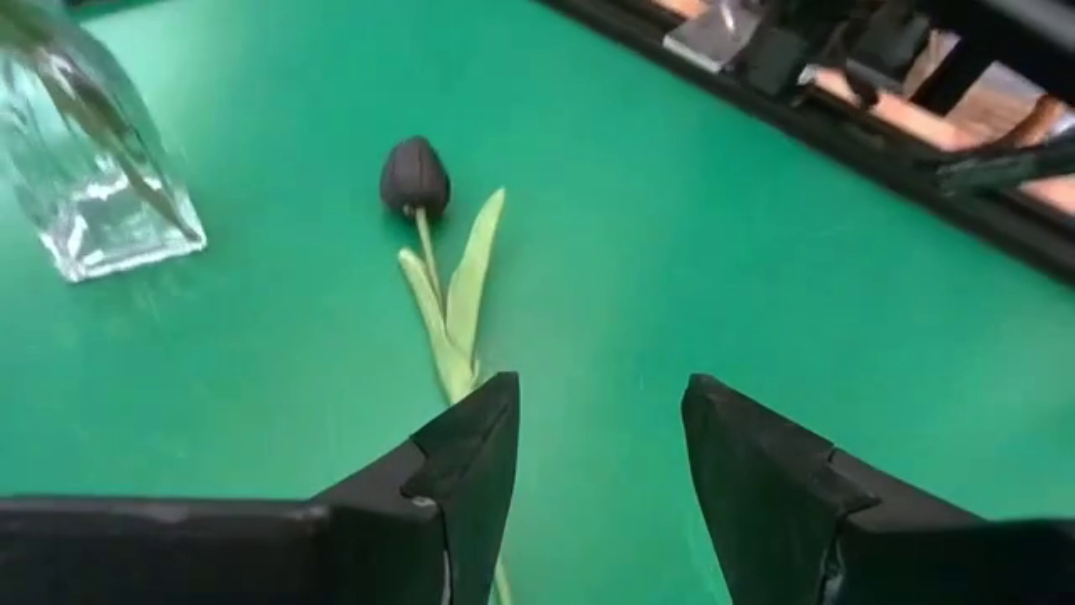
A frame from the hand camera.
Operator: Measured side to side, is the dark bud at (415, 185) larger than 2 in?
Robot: No.
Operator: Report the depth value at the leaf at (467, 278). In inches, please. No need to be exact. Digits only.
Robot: 10
